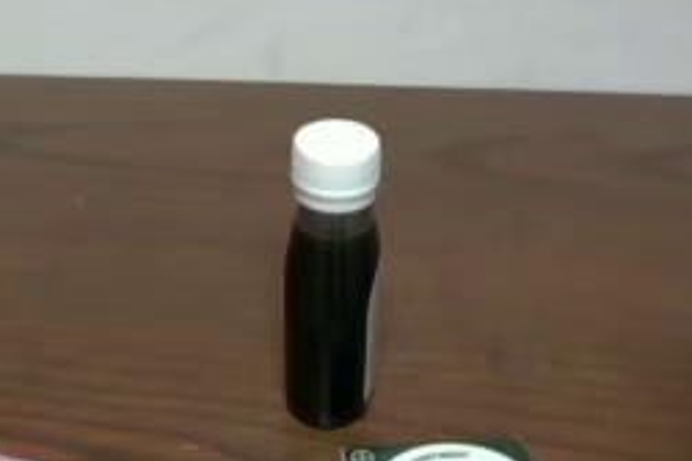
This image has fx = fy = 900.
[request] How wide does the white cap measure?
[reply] 1.1 inches.
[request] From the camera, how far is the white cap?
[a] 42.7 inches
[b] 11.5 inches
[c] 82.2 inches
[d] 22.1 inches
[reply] [b]
